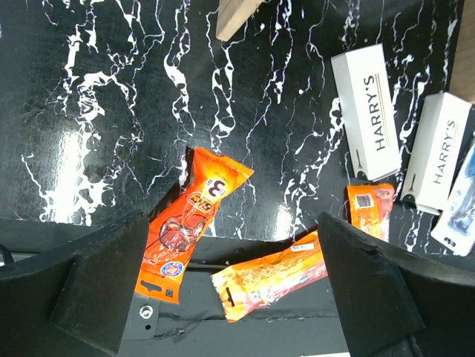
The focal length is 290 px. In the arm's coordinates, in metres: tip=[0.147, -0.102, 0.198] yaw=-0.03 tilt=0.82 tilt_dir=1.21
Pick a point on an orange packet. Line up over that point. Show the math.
Orange packet: at (175, 230)
Spot straight below the gripper: (180, 180)
Gap right in the image ≈ -0.011 m
Gap up in the image ≈ -0.048 m
Image right, in the arm's axes = (cos(yaw), sin(yaw)) = (cos(-0.03), sin(-0.03)) = (1.000, -0.030)
Image up, in the arm's axes = (-sin(yaw), cos(yaw)) = (0.030, 1.000)
Move = gap right × image right + gap up × image up = -0.011 × (1.000, -0.030) + (-0.048) × (0.030, 1.000) = (-0.012, -0.048) m
Target = tip + move = (0.147, -0.102) + (-0.012, -0.048) = (0.135, -0.150) m
Distance to move = √((-0.012)² + (-0.048)²) = 0.049 m
Lined up to begin with (within 0.02 m)? 0.049 ≥ 0.02, so no
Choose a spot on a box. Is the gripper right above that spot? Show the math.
Box: at (360, 74)
Spot straight below the gripper: (180, 180)
Gap right in the image ≈ 0.215 m
Gap up in the image ≈ 0.134 m
Image right, in the arm's axes = (cos(yaw), sin(yaw)) = (cos(-0.03), sin(-0.03)) = (1.000, -0.030)
Image up, in the arm's axes = (-sin(yaw), cos(yaw)) = (0.030, 1.000)
Move = gap right × image right + gap up × image up = 0.215 × (1.000, -0.030) + 0.134 × (0.030, 1.000) = (0.219, 0.128) m
Target = tip + move = (0.147, -0.102) + (0.219, 0.128) = (0.366, 0.026) m
Distance to move = √(0.219² + 0.128²) = 0.254 m
Lined up (within 0.02 m)? 0.254 ≥ 0.02, so no
